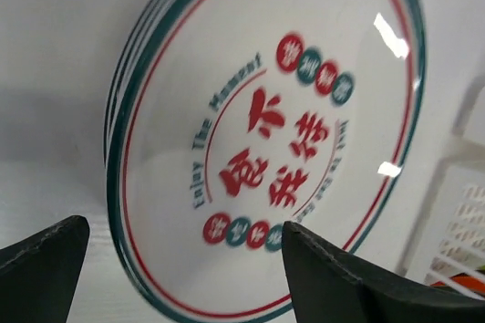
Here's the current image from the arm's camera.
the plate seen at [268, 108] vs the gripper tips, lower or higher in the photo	higher
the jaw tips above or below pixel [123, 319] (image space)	above
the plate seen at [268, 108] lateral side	right
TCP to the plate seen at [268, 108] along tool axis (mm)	67
